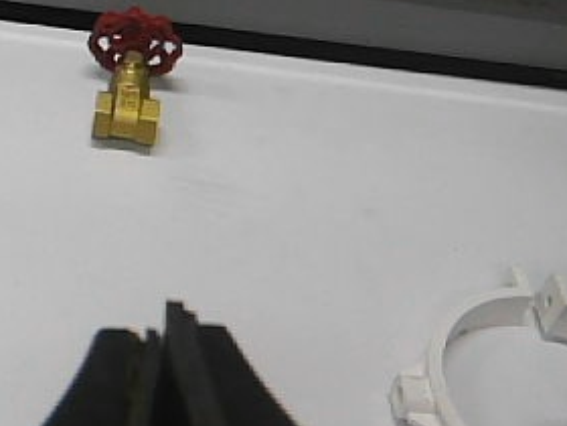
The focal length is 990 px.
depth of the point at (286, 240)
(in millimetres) It's 493 millimetres away.
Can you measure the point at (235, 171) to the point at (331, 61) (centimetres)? Looks like 13.1 centimetres.
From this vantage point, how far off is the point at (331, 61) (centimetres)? Its depth is about 61.7 centimetres.
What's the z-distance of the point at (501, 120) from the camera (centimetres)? Somewhere near 60.7 centimetres.
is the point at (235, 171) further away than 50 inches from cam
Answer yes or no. no
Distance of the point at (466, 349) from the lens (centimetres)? Maybe 46.9 centimetres.
